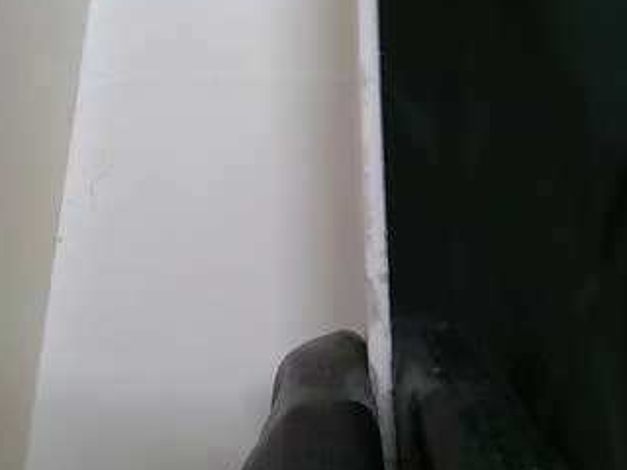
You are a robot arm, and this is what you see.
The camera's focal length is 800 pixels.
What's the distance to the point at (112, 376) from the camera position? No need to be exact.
The camera is 5 inches from the point at (112, 376).
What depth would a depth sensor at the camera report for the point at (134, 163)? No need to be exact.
Somewhere near 6 inches.
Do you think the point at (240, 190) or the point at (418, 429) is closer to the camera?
The point at (418, 429), by the look of it.
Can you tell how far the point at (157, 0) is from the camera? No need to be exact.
Roughly 7 inches from the viewpoint.
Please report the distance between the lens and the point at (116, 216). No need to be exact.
Somewhere near 6 inches.
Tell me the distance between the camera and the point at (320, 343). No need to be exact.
The depth is 4 inches.
